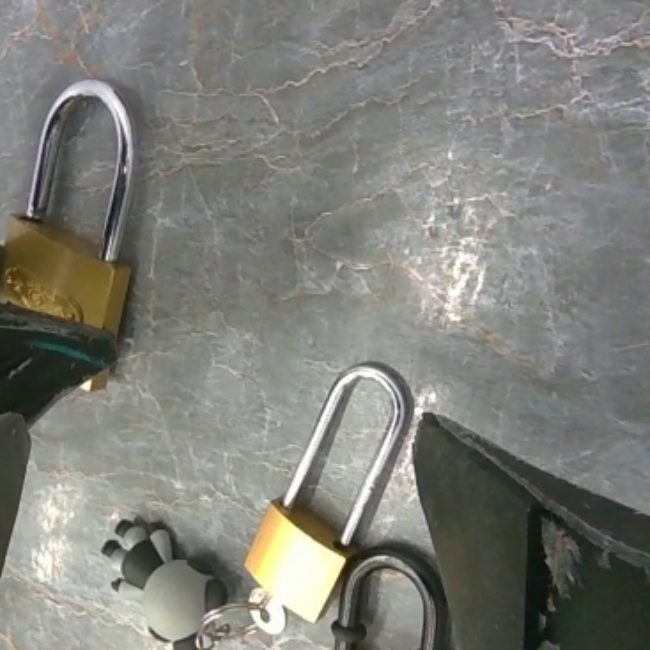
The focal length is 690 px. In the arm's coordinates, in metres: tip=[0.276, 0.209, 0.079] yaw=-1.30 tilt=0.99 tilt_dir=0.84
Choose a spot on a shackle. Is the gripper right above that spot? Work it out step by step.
Shackle: at (87, 89)
Going straight down, the gripper lands at: (370, 392)
Error right in the picture ≈ -0.116 m
Error up in the picture ≈ 0.106 m
Picture right, in the arm's axes = (cos(yaw), sin(yaw)) = (cos(-1.30), sin(-1.30)) = (0.267, -0.964)
Picture up, in the arm's axes = (-sin(yaw), cos(yaw)) = (0.964, 0.267)
Move = error right × picture right + error up × picture up = -0.116 × (0.267, -0.964) + 0.106 × (0.964, 0.267) = (0.071, 0.140) m
Goal = tip + move = (0.276, 0.209) + (0.071, 0.140) = (0.347, 0.349) m
Distance to move = √(0.071² + 0.140²) = 0.157 m
Lined up (within 0.02 m)? 0.157 ≥ 0.02, so no
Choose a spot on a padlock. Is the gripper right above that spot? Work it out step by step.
Padlock: at (296, 557)
Going straight down, the gripper lands at: (370, 392)
Error right in the picture ≈ -0.019 m
Error up in the picture ≈ -0.051 m
Picture right, in the arm's axes = (cos(yaw), sin(yaw)) = (cos(-1.30), sin(-1.30)) = (0.267, -0.964)
Picture up, in the arm's axes = (-sin(yaw), cos(yaw)) = (0.964, 0.267)
Move = error right × picture right + error up × picture up = -0.019 × (0.267, -0.964) + (-0.051) × (0.964, 0.267) = (-0.054, 0.005) m
Goal = tip + move = (0.276, 0.209) + (-0.054, 0.005) = (0.222, 0.214) m
Distance to move = √((-0.054)² + 0.005²) = 0.054 m
Lined up (within 0.02 m)? 0.054 ≥ 0.02, so no
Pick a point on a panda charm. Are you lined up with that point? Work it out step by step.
Panda charm: at (174, 588)
Going straight down, the gripper lands at: (370, 392)
Error right in the picture ≈ -0.067 m
Error up in the picture ≈ -0.073 m
Picture right, in the arm's axes = (cos(yaw), sin(yaw)) = (cos(-1.30), sin(-1.30)) = (0.267, -0.964)
Picture up, in the arm's axes = (-sin(yaw), cos(yaw)) = (0.964, 0.267)
Move = error right × picture right + error up × picture up = -0.067 × (0.267, -0.964) + (-0.073) × (0.964, 0.267) = (-0.088, 0.045) m
Goal = tip + move = (0.276, 0.209) + (-0.088, 0.045) = (0.188, 0.254) m
Distance to move = √((-0.088)² + 0.045²) = 0.099 m
Lined up (within 0.02 m)? 0.099 ≥ 0.02, so no
